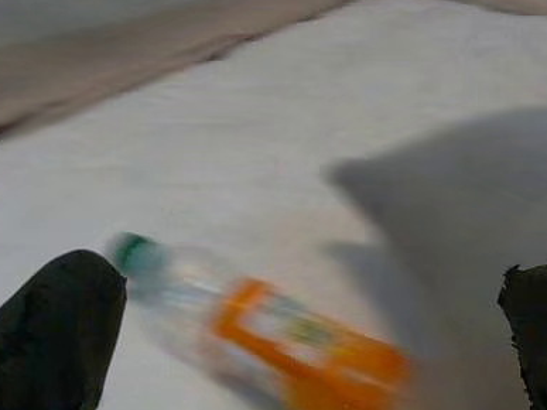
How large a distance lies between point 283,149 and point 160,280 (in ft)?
0.70

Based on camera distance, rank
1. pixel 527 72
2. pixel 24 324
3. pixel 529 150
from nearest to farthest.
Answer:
pixel 24 324 → pixel 529 150 → pixel 527 72

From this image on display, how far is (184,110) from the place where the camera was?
60.3 centimetres

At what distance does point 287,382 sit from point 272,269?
121mm

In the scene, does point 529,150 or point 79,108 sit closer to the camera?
point 529,150

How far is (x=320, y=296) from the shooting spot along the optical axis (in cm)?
36.8

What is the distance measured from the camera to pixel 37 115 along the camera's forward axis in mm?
580

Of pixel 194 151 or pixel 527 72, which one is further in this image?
pixel 527 72

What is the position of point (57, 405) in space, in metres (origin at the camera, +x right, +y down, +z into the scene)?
(-0.027, 0.025, 0.070)

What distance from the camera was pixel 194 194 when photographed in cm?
46.4

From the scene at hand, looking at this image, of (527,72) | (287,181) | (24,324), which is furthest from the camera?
(527,72)

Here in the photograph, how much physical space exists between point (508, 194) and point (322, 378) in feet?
0.38

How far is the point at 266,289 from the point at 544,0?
85.7 centimetres

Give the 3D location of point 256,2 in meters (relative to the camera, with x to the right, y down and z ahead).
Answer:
(-0.025, -0.296, 0.856)

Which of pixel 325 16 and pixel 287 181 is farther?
pixel 325 16

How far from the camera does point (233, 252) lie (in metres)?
0.40

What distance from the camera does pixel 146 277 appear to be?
360 millimetres

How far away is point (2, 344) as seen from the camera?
67 mm

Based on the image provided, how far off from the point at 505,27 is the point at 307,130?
481 mm

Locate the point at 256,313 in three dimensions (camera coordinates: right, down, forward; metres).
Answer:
(-0.009, 0.057, 0.294)

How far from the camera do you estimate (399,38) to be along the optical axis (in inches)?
32.84

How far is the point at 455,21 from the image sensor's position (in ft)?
2.96

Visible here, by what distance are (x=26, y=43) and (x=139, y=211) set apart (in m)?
0.26
